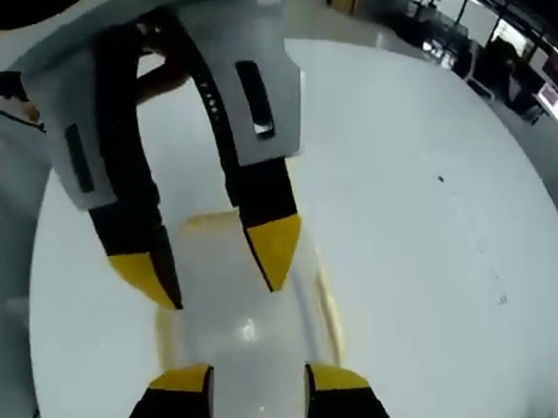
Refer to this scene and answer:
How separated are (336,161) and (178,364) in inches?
11.68

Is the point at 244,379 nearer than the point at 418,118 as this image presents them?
Yes

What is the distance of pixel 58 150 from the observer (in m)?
0.066

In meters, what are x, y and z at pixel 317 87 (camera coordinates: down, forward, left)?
(-0.225, 0.432, -0.073)

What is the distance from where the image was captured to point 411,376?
7.63 inches

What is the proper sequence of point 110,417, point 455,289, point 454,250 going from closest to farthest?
1. point 110,417
2. point 455,289
3. point 454,250

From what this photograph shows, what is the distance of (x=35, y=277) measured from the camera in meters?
0.192

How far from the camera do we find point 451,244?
286 millimetres

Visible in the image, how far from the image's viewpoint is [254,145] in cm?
8.1

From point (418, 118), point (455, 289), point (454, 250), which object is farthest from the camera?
point (418, 118)

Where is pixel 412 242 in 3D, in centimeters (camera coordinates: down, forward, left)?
(3.5, 27.8, -16.2)

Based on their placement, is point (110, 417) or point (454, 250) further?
point (454, 250)

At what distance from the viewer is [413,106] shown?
1.523 ft

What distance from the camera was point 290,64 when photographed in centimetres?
7.1

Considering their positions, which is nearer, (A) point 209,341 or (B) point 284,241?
(B) point 284,241

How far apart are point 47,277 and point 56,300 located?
0.034m

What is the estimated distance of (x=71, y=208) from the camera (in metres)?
0.248

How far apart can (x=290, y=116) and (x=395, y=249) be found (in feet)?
0.792

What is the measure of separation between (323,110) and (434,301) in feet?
1.043

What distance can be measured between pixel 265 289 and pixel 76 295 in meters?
0.202

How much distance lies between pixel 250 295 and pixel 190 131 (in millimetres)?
239

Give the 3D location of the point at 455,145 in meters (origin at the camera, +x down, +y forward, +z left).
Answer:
(-0.140, 0.419, -0.360)

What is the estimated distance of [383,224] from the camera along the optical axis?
0.285 metres
